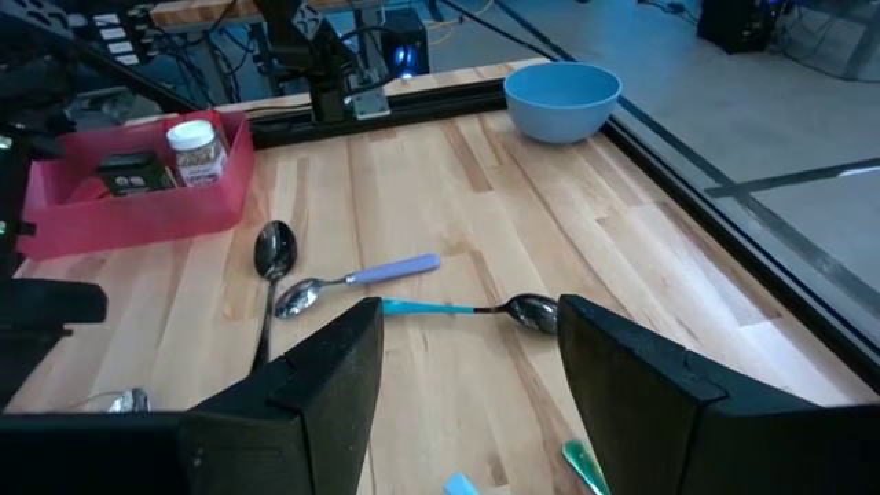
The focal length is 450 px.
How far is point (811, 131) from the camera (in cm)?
220.3
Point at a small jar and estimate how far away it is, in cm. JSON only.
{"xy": [197, 143], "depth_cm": 46.7}
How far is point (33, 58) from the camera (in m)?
0.311
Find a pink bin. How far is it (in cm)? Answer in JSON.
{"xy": [112, 222], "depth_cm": 47.6}
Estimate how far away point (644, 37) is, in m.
3.365
